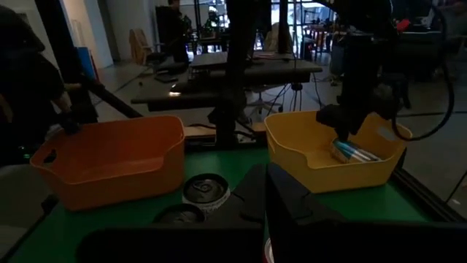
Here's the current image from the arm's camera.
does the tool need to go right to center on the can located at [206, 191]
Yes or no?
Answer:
no
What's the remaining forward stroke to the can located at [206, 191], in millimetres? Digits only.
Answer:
141
